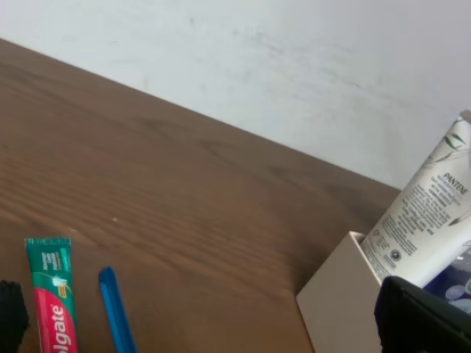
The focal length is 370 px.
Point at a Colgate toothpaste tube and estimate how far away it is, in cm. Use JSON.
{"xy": [48, 251], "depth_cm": 28.3}
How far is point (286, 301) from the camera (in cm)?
34.9
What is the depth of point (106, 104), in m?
0.53
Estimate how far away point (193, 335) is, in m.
0.28
